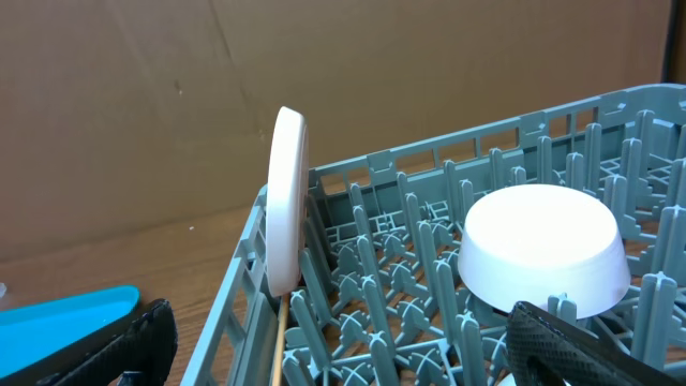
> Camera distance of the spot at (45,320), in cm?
47
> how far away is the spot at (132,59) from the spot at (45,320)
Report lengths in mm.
397
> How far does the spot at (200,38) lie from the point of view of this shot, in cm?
53
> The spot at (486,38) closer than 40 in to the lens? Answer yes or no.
Yes.
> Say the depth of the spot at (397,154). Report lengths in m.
0.43
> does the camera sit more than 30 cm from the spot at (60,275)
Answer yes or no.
Yes.
